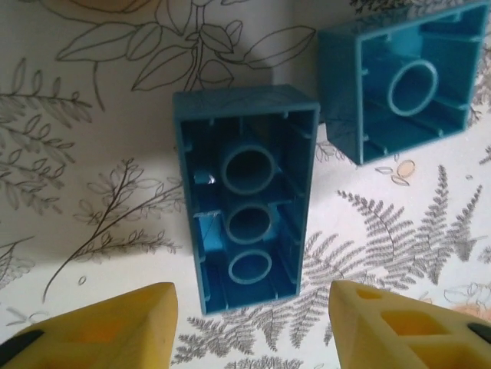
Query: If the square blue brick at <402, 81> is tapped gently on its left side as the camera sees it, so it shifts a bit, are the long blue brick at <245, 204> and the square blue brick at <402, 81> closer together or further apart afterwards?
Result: Further apart
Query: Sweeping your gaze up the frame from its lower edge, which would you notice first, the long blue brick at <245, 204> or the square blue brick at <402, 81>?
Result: The long blue brick
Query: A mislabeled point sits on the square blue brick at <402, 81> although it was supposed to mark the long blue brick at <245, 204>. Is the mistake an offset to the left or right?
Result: Right
